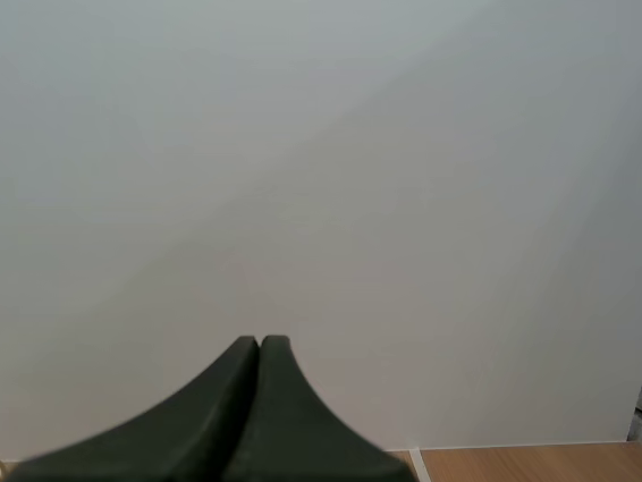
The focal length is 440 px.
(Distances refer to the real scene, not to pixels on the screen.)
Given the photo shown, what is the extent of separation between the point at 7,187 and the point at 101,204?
0.271ft

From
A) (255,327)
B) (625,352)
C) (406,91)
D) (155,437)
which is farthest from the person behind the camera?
(625,352)

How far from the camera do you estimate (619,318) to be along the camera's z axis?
0.47 m

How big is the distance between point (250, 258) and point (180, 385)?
16.3cm

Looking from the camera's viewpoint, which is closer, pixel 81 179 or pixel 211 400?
pixel 211 400

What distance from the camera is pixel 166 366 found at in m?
0.45

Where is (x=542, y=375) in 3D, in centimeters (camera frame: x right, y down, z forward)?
(24.4, 14.9, 48.9)

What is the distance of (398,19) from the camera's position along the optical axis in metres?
0.36

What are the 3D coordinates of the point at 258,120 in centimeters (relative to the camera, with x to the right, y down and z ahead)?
(-5.4, -10.4, 37.7)

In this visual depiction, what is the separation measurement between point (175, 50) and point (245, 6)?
67 millimetres

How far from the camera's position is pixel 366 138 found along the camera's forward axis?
0.39m

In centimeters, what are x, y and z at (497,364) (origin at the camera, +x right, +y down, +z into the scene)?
(19.1, 13.4, 48.0)

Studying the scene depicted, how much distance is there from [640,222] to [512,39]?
22.6 cm

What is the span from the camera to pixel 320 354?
46.1 cm

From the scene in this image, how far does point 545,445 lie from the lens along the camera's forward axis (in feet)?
1.71

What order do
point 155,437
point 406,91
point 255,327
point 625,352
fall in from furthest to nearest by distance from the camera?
point 625,352, point 255,327, point 406,91, point 155,437

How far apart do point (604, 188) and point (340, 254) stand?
25.8 centimetres

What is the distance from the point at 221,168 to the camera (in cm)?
38.9

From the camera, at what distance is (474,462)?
49.2 cm

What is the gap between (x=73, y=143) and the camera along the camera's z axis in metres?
0.37

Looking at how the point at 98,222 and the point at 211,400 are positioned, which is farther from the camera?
the point at 98,222

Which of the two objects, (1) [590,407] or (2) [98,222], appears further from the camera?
(1) [590,407]

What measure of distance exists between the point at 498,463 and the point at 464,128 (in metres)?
0.37
